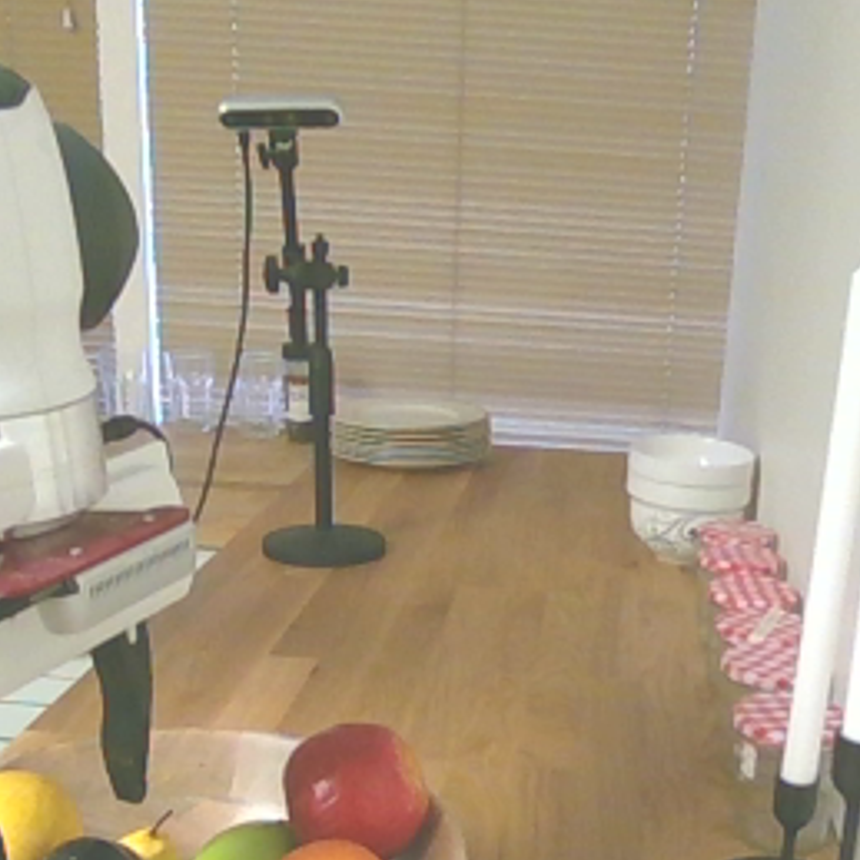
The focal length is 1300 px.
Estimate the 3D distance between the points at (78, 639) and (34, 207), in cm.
19.5
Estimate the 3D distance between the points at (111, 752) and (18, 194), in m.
0.282
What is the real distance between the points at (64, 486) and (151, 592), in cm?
10.5
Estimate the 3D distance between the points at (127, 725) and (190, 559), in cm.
8.8
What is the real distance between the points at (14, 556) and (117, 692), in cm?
10.6
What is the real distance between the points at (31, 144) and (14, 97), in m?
0.018
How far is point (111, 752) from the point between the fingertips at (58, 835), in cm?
4.8
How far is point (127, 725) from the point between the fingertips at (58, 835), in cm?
6.2
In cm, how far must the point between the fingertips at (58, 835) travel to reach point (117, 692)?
7.5
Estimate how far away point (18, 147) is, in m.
0.492
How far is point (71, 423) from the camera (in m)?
0.536
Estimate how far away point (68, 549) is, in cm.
58.5
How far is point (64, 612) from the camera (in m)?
0.586
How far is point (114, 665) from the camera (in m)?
0.632
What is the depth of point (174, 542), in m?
0.644
